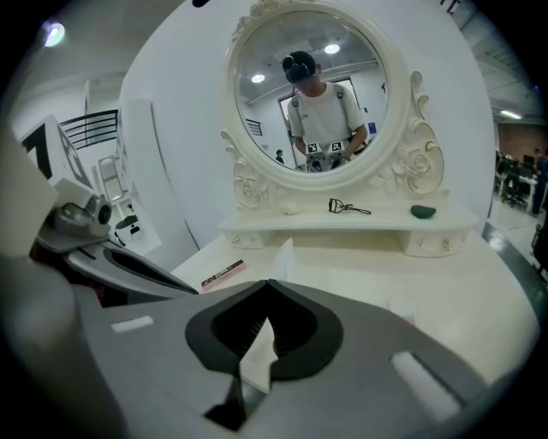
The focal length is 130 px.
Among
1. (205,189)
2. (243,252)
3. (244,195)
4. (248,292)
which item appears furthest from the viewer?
(205,189)

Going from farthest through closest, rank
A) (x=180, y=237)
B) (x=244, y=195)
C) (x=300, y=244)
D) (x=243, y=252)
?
(x=180, y=237) → (x=244, y=195) → (x=243, y=252) → (x=300, y=244)

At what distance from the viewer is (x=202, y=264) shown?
1.333 feet

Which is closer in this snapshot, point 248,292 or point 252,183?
point 248,292

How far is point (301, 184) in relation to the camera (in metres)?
0.358

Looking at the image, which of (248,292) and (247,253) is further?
(247,253)

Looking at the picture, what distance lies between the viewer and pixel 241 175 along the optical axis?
46.0cm

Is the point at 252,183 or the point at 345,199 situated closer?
the point at 345,199

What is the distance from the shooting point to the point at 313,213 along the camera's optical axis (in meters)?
0.333

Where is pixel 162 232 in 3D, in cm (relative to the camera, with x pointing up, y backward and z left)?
(-12.2, -79.0, 80.9)

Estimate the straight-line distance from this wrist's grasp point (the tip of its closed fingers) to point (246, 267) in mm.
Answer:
260

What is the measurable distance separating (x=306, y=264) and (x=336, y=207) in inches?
6.26

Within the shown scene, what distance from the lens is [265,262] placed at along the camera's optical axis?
0.343 meters

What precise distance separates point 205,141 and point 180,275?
1.889ft

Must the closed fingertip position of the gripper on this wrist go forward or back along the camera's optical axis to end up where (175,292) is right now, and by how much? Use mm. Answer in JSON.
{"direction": "back", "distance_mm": 25}

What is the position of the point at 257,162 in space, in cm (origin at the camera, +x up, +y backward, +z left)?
(17.2, -39.4, 4.4)

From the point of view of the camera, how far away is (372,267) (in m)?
0.222

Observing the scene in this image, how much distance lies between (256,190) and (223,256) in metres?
0.259

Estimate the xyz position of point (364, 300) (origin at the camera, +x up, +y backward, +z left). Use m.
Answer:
(-0.142, -0.168, -0.158)

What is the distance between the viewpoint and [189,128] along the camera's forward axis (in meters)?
0.532

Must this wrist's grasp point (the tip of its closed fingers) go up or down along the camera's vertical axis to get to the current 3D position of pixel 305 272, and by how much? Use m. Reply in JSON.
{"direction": "down", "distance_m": 0.074}

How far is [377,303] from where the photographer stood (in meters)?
0.152

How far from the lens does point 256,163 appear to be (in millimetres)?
397

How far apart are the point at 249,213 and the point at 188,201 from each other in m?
0.577

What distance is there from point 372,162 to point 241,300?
0.362 meters

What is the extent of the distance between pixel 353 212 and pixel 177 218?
44.16 inches

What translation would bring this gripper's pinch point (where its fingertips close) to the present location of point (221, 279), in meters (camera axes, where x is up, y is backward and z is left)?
(-0.109, -0.197, 0.122)
